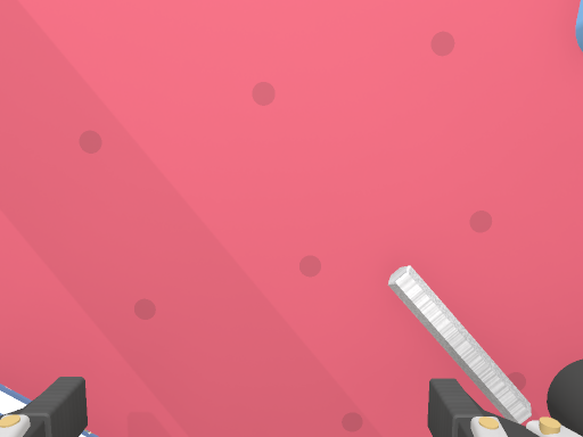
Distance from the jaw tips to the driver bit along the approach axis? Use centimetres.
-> 0.5 centimetres
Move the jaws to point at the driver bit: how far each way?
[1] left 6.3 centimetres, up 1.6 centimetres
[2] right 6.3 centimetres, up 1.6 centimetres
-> 2
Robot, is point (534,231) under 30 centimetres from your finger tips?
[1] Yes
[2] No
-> 1
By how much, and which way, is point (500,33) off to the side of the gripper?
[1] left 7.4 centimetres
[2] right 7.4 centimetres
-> 2
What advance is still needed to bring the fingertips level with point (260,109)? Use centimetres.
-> 1.4 centimetres
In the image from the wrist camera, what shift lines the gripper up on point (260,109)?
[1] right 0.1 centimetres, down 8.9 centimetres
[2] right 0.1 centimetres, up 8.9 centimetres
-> 2
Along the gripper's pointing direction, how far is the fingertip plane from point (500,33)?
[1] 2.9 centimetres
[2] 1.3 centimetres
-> 2
